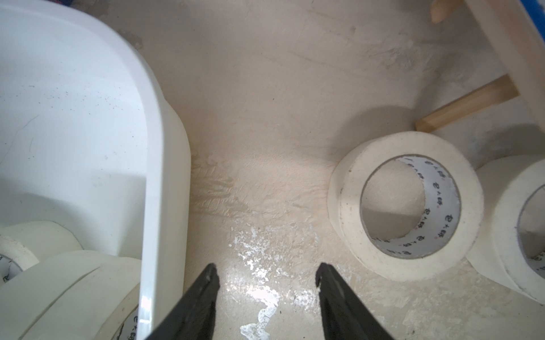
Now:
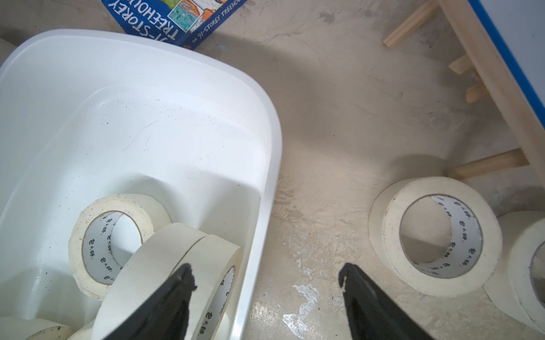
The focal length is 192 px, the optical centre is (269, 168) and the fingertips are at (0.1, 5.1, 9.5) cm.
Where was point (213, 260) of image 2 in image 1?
[93, 307]
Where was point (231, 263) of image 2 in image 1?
[131, 303]
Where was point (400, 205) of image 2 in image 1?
[358, 177]
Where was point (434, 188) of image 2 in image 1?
[398, 148]
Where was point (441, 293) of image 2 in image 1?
[415, 276]
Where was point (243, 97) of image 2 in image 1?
[111, 57]
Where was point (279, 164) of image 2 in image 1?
[168, 148]
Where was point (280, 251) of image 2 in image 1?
[227, 255]
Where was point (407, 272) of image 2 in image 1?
[373, 259]
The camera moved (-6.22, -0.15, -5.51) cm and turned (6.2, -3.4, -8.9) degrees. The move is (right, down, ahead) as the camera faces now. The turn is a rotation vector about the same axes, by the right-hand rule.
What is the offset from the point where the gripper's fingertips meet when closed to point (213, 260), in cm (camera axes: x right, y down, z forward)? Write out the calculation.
Same point in image 1: (93, 307)
Lens distortion: small
Corrected for the turn = (93, 307) rotated by (-6.2, 3.4, 8.9) degrees = (79, 302)
Shift in x = 79 - 213 = -134 px
Pixels from centre = 79 - 269 = -190 px
Depth = (focal length * move right - pixels from centre * move ahead) / shift = (192 * (-6.22) - (-190) * (-5.51)) / (-134) = (-1194.24 - 1046.9) / (-134) = -2241.14 / (-134) = 16.7 cm
Right of the camera ~ -4.9 cm
Down from the camera ~ 7.5 cm
Offset = (right, down, depth) - fingertips = (-4.9, 7.5, 16.7) - (0.1, 5.1, 9.5) = (-5.0, 2.4, 7.2) cm
Would the fingertips close on that exact spot? no
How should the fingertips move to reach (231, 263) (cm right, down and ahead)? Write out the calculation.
Same point in image 1: (131, 303)
Lens distortion: small
Corrected for the turn = (131, 303) rotated by (-6.2, 3.4, 8.9) degrees = (117, 306)
Shift in x = 117 - 231 = -114 px
Pixels from centre = 117 - 269 = -152 px
Depth = (focal length * move right - pixels from centre * move ahead) / shift = (192 * (-6.22) - (-152) * (-5.51)) / (-114) = (-1194.24 - 837.52) / (-114) = -2031.76 / (-114) = 17.8 cm
Right of the camera ~ -3.6 cm
Down from the camera ~ 8.3 cm
Offset = (right, down, depth) - fingertips = (-3.6, 8.3, 17.8) - (0.1, 5.1, 9.5) = (-3.7, 3.2, 8.3) cm
Would the fingertips close on that exact spot? no
